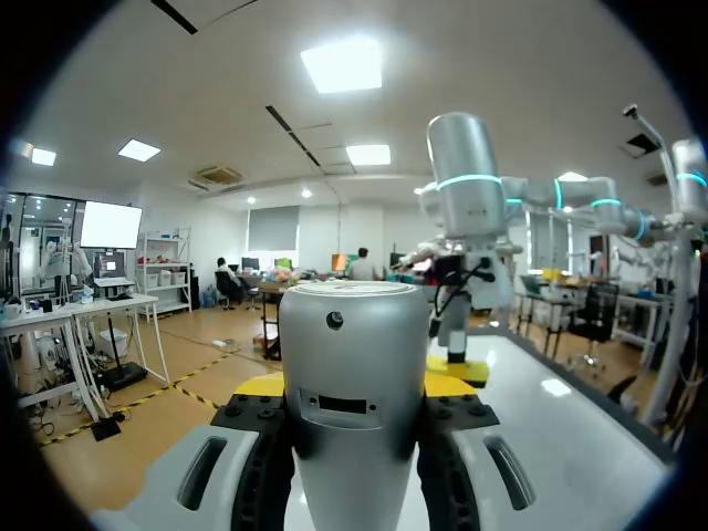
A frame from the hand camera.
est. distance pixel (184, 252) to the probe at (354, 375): 5.36 meters
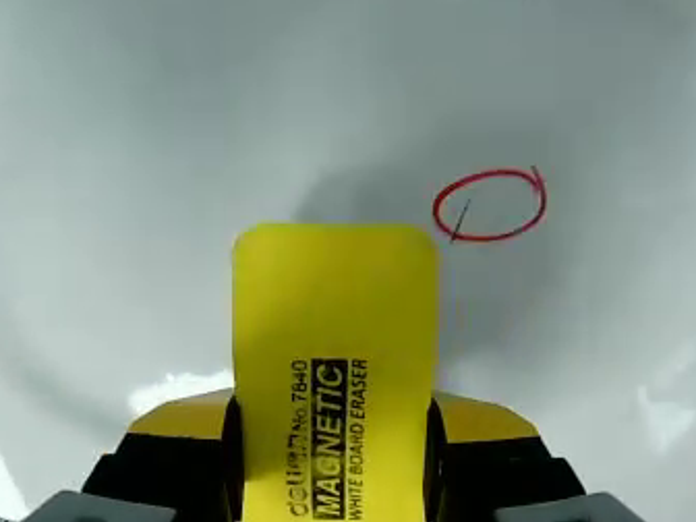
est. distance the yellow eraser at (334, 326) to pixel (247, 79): 0.11 meters
